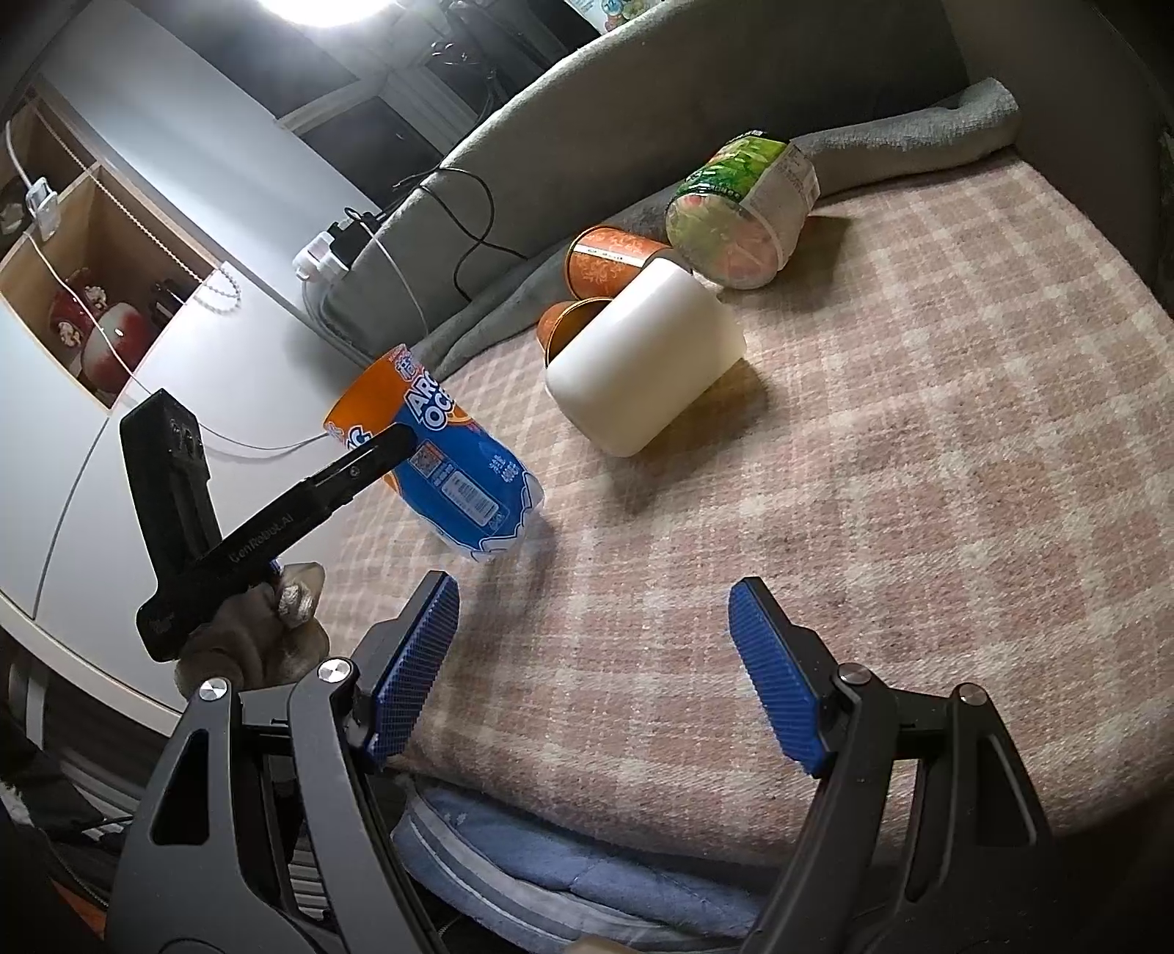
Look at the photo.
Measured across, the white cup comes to 0.067 metres.
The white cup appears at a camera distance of 0.211 metres.
